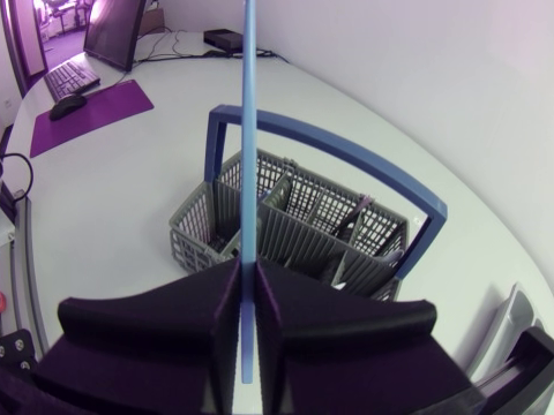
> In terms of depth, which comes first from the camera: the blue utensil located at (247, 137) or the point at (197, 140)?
It's the blue utensil located at (247, 137).
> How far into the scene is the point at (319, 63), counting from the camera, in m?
Maybe 0.790 m.
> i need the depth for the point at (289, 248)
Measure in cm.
29.3 cm, roughly.
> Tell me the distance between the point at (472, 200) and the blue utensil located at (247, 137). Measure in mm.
They're about 656 mm apart.
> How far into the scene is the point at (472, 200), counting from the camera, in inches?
20.5 in, roughly.
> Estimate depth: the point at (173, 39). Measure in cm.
I'd say 100.1 cm.
